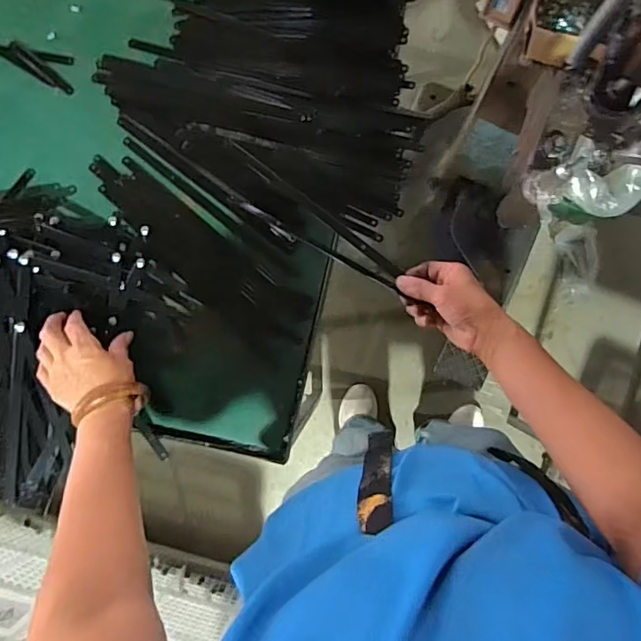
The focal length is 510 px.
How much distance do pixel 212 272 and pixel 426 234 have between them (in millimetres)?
851

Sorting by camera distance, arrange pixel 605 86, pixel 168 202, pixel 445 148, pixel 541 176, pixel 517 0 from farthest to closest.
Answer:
pixel 445 148
pixel 168 202
pixel 517 0
pixel 541 176
pixel 605 86

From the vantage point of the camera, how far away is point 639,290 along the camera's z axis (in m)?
1.413

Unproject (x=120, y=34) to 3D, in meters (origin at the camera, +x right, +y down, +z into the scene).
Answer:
(-0.276, -0.408, 0.749)

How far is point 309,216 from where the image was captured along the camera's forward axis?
70.7 centimetres

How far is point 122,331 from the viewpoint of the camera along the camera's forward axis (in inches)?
27.30

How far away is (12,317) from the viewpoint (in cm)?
68.0

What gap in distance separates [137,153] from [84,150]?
0.236 ft

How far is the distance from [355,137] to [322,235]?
0.464 feet

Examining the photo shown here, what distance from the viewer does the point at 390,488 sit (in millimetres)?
467

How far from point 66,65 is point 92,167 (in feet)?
0.502

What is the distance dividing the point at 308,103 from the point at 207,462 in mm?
1131

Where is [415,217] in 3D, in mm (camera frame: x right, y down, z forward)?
(276, -296, 1417)

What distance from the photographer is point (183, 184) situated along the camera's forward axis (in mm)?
733

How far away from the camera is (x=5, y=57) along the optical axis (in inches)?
29.78

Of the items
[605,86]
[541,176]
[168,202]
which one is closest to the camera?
[605,86]

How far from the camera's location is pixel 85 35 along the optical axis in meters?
0.754

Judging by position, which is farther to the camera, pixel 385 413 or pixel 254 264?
pixel 385 413

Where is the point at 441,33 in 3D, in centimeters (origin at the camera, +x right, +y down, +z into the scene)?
(38.0, -89.7, 150.9)

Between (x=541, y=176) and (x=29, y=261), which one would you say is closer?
(x=541, y=176)

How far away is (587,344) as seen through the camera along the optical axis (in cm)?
141.6

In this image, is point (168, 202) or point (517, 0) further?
point (168, 202)

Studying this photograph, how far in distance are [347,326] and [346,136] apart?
833mm
